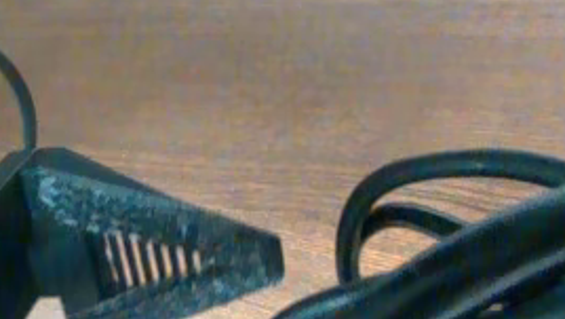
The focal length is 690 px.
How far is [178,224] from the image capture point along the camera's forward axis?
19.2 centimetres

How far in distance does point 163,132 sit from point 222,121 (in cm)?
5.9

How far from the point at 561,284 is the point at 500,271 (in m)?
0.021

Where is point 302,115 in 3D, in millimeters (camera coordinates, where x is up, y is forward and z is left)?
(32, 499, -14)

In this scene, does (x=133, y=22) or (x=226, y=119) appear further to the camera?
(x=133, y=22)

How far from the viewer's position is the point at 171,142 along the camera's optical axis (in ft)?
1.817

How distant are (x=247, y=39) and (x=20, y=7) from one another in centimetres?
35.0

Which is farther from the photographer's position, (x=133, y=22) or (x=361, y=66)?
(x=133, y=22)

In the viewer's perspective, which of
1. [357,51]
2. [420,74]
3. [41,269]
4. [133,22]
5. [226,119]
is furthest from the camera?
[133,22]

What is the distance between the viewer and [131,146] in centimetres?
57.7

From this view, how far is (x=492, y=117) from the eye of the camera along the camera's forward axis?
0.428 meters

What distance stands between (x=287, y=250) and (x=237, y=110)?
5.05 inches

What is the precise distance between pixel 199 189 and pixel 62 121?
0.198 metres

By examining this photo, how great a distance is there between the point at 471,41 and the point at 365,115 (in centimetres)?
8.3

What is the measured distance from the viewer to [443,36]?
18.34 inches

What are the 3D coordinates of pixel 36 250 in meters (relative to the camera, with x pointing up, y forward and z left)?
(-0.027, 0.201, 0.074)

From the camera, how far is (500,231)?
0.091 m

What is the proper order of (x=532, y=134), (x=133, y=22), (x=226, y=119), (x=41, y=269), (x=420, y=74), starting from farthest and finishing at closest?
(x=133, y=22), (x=226, y=119), (x=420, y=74), (x=532, y=134), (x=41, y=269)

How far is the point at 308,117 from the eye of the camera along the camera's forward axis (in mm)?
496

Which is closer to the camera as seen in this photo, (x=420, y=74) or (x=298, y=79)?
(x=420, y=74)

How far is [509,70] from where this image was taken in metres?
0.434

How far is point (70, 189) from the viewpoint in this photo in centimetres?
19.3

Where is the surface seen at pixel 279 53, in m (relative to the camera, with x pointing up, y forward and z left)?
(0.082, 0.535, 0.003)
